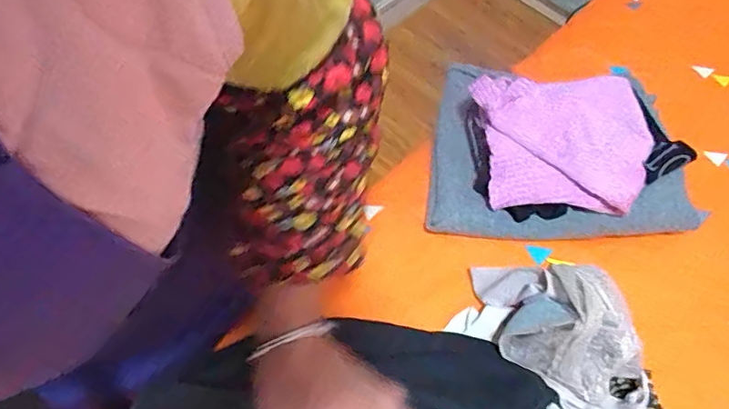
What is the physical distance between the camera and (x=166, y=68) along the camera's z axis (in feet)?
0.473

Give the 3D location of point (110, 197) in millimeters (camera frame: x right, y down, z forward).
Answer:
(-75, -2, 163)

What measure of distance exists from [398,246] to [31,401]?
1.266 feet

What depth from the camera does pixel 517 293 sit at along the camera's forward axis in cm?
53.1

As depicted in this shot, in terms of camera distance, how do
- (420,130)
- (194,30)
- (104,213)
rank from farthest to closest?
(420,130), (104,213), (194,30)

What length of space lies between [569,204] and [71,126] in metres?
0.520

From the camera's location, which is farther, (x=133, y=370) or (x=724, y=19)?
(x=724, y=19)

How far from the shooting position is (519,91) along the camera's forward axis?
0.600 metres

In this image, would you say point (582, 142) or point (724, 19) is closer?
point (582, 142)

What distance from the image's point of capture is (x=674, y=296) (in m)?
0.577

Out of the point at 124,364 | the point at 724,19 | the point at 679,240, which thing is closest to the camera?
the point at 124,364

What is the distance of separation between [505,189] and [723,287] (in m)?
0.290

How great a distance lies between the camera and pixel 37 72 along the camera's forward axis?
12.7 cm

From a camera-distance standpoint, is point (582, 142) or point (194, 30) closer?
point (194, 30)

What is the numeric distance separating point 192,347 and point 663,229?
1.733 feet

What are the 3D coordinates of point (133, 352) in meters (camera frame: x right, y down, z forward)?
(-0.193, 0.125, 0.450)

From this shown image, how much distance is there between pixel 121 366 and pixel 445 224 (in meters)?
0.350

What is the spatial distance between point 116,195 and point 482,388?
1.176ft

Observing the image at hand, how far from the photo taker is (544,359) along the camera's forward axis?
480 mm

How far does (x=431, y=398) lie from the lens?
439 mm

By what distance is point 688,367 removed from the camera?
0.536 metres

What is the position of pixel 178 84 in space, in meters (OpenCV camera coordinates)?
(-0.050, -0.033, 0.151)

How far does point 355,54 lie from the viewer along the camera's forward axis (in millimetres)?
298
